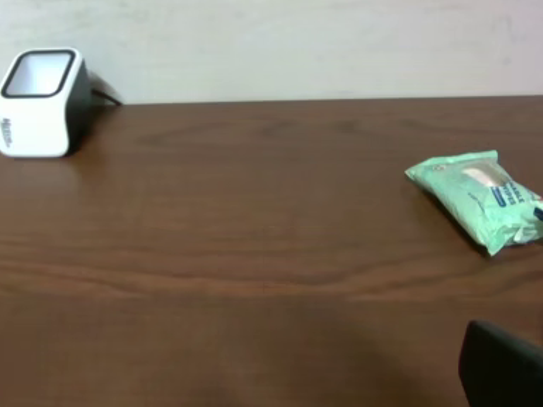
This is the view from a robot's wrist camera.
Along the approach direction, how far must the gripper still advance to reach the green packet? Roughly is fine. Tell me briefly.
Estimated 25 cm.
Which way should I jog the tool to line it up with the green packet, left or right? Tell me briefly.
Right, that's it.
